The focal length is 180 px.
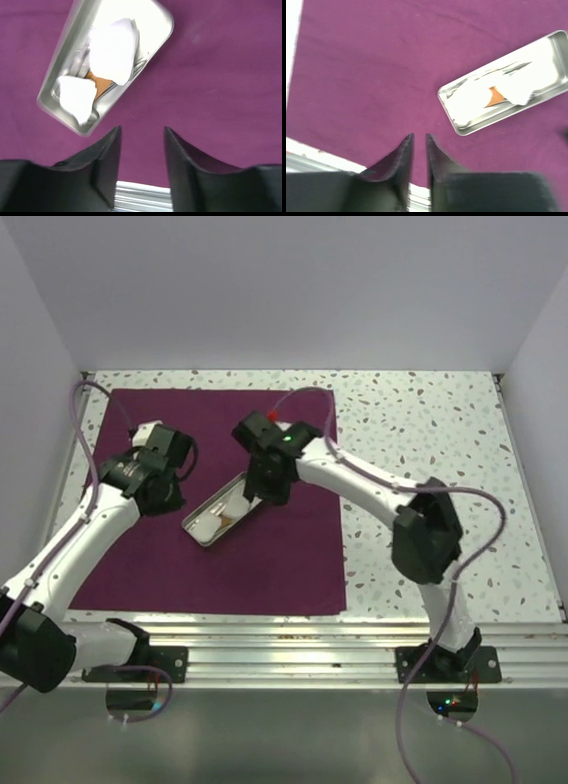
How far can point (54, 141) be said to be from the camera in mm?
330

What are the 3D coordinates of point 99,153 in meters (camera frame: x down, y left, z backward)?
(0.023, 0.021, -0.089)

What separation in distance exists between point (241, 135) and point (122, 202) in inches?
11.49

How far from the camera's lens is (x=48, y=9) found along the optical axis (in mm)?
205

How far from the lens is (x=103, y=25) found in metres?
0.194

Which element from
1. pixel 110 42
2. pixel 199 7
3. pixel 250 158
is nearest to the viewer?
pixel 199 7

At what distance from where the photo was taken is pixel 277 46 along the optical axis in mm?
170

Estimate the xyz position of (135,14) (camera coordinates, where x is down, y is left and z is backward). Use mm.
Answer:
(-92, 6, -181)

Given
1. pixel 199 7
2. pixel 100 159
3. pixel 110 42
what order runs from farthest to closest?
pixel 110 42, pixel 199 7, pixel 100 159

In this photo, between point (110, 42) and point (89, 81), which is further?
point (89, 81)

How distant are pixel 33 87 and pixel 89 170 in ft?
0.861

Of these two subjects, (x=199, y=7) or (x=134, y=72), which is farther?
(x=134, y=72)

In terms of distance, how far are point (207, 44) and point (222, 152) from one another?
6.04 inches

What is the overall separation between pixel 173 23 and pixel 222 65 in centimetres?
6.9

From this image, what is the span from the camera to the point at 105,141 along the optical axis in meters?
0.107

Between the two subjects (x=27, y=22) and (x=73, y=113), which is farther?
(x=73, y=113)

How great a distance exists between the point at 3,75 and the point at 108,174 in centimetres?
28.1

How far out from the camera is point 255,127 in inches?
8.61

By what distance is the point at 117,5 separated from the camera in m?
0.182

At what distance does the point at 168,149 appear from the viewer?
112 millimetres

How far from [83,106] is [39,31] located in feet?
0.355

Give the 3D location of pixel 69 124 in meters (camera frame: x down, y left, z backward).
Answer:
(0.028, 0.108, -0.270)

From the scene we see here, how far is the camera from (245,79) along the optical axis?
192 millimetres
